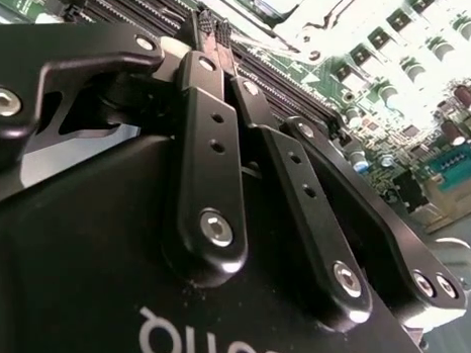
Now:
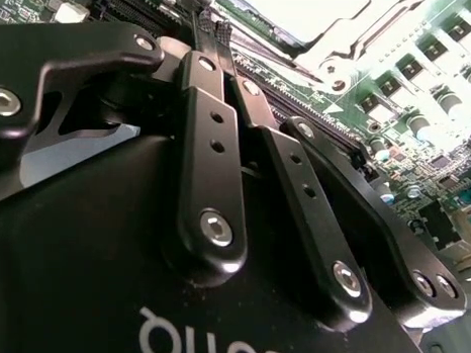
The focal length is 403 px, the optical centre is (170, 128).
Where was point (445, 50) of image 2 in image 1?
[409, 21]
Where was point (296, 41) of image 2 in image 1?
[274, 12]
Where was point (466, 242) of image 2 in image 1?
[433, 205]
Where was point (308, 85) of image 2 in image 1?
[287, 55]
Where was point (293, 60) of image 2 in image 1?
[272, 30]
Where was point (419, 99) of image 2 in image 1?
[389, 69]
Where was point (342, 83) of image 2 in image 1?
[317, 53]
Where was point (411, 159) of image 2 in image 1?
[384, 128]
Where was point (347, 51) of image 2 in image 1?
[321, 22]
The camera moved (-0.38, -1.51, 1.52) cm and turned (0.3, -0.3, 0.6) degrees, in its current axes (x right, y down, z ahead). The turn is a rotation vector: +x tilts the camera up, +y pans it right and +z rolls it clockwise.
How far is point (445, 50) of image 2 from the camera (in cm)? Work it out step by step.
Same point in image 1: (409, 21)
Lens distortion: small
With the camera's turn undone = (409, 21) rotated by (-0.3, 0.3, -0.6) degrees = (410, 20)
Shift in x = 410 - 445 = -35 px
Pixels from centre = 410 - 170 = 240 px
Depth = (focal length * move right - pixels from centre * move ahead) / shift = (403 * (-0.38) - 240 * 1.52) / (-35) = (-153.14 - 364.8) / (-35) = -517.94 / (-35) = 14.8 cm
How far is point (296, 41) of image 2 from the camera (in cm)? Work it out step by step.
Same point in image 1: (274, 12)
Lens distortion: small
With the camera's turn undone = (274, 12) rotated by (-0.3, 0.3, -0.6) degrees = (275, 13)
Shift in y = 13 - 41 = -28 px
Pixels from centre = 13 - 128 = -115 px
Depth = (focal length * move down - pixels from centre * move ahead) / shift = (403 * (-1.51) - (-115) * 1.52) / (-28) = (-608.53 - (-174.8)) / (-28) = -433.73 / (-28) = 15.5 cm
